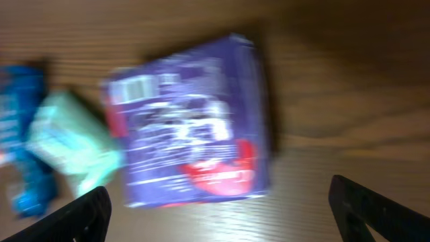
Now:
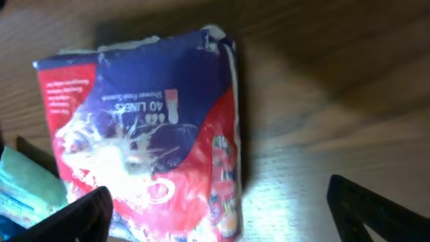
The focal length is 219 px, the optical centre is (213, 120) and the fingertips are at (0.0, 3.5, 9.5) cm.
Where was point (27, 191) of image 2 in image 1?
[74, 132]
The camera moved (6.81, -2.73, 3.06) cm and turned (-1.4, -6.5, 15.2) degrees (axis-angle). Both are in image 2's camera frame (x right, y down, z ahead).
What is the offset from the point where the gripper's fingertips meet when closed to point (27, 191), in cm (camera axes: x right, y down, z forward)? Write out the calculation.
In image 1: (74, 132)
Lens distortion: small
Corrected for the turn = (74, 132) rotated by (1.4, 6.5, -15.2) degrees = (113, 157)
Disparity in x = 113 - 27 = 86 px
Pixels from centre = 113 - 213 = -100 px
Depth = (focal length * move right - pixels from centre * move ahead) / disparity = (219 * 6.81 - (-100) * 3.06) / 86 = (1491.39 - (-306)) / 86 = 1797.39 / 86 = 20.9 cm
Right of the camera ≈ -17.9 cm
Down from the camera ≈ 7.0 cm
From the fingertips = (right, down, depth) - fingertips = (-17.9, 7.0, 20.9) - (0.0, 3.5, 9.5) = (-17.9, 3.5, 11.4) cm
If I closed now, would that point be between the fingertips? no
